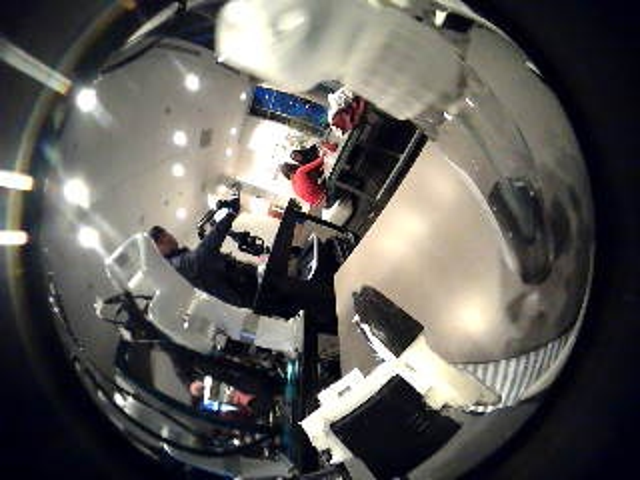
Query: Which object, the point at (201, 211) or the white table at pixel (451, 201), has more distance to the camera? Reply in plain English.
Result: The point at (201, 211) is further.
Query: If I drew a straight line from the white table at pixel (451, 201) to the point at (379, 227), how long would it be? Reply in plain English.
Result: 6.8 in
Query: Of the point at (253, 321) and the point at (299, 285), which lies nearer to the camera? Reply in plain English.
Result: It's the point at (253, 321).
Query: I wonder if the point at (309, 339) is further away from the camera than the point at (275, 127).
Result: No
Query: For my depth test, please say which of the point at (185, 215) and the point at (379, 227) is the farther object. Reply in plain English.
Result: The point at (185, 215) is more distant.
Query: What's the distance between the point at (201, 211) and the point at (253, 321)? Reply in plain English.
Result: Looks like 237.4 in.
